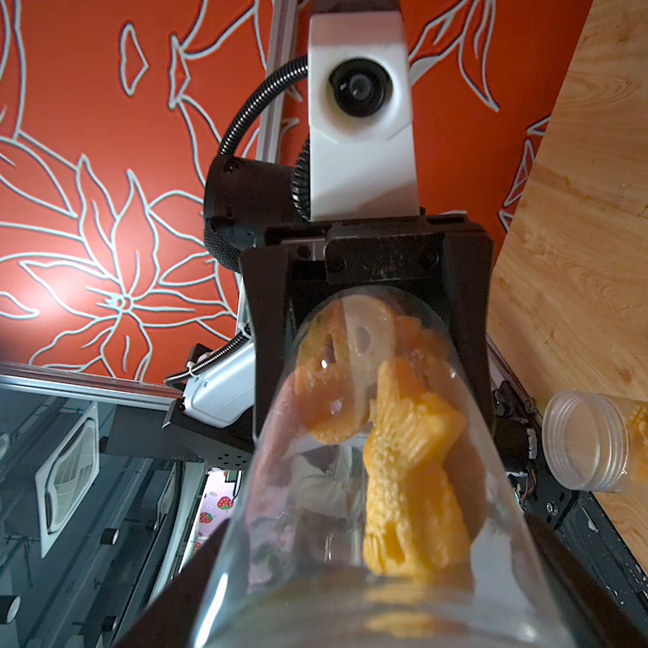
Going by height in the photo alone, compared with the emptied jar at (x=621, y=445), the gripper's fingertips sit lower.
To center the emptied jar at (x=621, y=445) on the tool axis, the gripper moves 15.4 centimeters right and 10.5 centimeters down.
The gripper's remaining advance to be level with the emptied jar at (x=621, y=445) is 13.7 centimeters.
